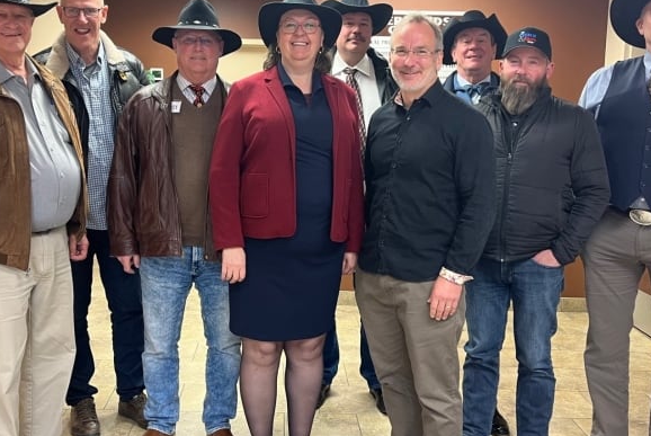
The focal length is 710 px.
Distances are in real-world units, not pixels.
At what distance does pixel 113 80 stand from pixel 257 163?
1.06 meters

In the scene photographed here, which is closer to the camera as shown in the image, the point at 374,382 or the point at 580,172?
the point at 580,172

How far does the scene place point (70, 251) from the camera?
280 centimetres

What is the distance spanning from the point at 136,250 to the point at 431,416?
4.28ft

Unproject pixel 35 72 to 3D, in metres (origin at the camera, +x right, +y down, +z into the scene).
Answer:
(-1.04, -0.52, 2.61)

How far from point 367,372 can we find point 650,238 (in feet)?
5.29

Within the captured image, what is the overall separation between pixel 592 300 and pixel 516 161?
2.22ft

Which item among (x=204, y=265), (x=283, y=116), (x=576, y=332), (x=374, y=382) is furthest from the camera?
(x=576, y=332)

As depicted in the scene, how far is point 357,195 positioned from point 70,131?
1095mm

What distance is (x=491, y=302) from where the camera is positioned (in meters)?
2.72

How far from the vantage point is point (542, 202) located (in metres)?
2.55

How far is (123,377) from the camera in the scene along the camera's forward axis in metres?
3.28

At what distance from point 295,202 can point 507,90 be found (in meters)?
0.92

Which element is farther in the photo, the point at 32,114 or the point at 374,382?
the point at 374,382

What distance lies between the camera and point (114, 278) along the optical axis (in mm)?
3131

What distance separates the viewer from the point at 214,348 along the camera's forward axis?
9.45 ft

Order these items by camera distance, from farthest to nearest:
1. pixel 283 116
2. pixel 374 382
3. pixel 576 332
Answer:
pixel 576 332 > pixel 374 382 > pixel 283 116

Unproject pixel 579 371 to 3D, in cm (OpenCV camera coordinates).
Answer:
(150, 91, 413)

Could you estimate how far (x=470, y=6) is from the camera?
5376 millimetres

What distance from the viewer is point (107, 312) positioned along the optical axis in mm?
5364

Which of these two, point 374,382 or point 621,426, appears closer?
point 621,426

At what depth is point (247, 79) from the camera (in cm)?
242

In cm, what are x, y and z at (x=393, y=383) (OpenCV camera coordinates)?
(24, 59, 252)
